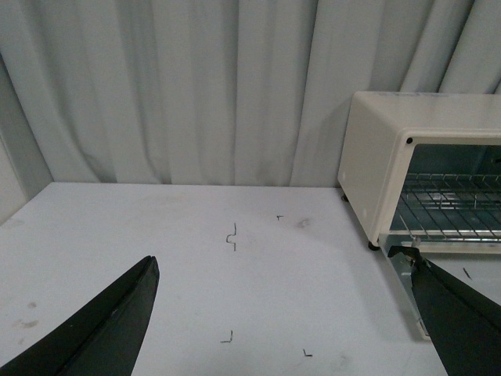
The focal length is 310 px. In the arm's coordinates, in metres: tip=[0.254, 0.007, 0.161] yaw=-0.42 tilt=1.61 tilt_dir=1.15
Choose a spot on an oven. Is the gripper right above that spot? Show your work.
Oven: at (376, 164)
Where the gripper would land: below the picture
Error right in the picture: about 0.168 m
Error up in the picture: about 0.317 m
Picture right, in the arm's axes = (cos(yaw), sin(yaw)) = (cos(-0.42), sin(-0.42)) = (0.913, -0.408)
Picture up, in the arm's axes = (-sin(yaw), cos(yaw)) = (0.408, 0.913)
Move = error right * picture right + error up * picture up = 0.168 * (0.913, -0.408) + 0.317 * (0.408, 0.913) = (0.283, 0.221) m
New position = tip + move = (0.254, 0.007) + (0.283, 0.221) = (0.537, 0.228) m
Distance to move = sqrt(0.283^2 + 0.221^2) = 0.359 m
Lined up (within 0.02 m)? 0.359 >= 0.02, so no
